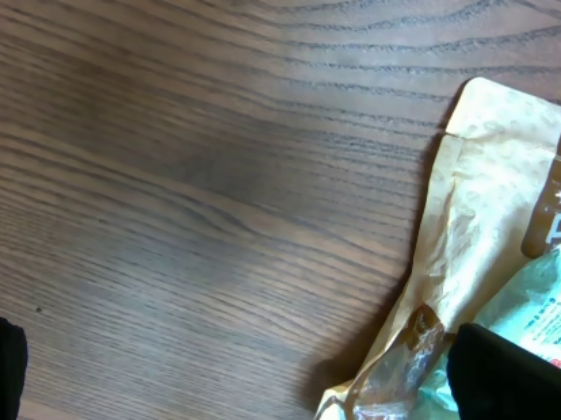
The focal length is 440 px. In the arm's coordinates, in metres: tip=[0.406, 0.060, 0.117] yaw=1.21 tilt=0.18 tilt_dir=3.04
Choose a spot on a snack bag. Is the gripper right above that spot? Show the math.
Snack bag: pixel (544, 180)
Going straight down, the gripper lands at: (240, 187)
Gap right in the image ≈ 0.130 m
Gap up in the image ≈ 0.012 m
Image right, in the arm's axes = (cos(yaw), sin(yaw)) = (cos(1.21), sin(1.21)) = (0.353, 0.936)
Image up, in the arm's axes = (-sin(yaw), cos(yaw)) = (-0.936, 0.353)
Move = gap right × image right + gap up × image up = 0.130 × (0.353, 0.936) + 0.012 × (-0.936, 0.353) = (0.035, 0.126) m
Goal = tip + move = (0.406, 0.060) + (0.035, 0.126) = (0.441, 0.186) m
Distance to move = √(0.035² + 0.126²) = 0.131 m
Lined up (within 0.02 m)? 0.131 ≥ 0.02, so no
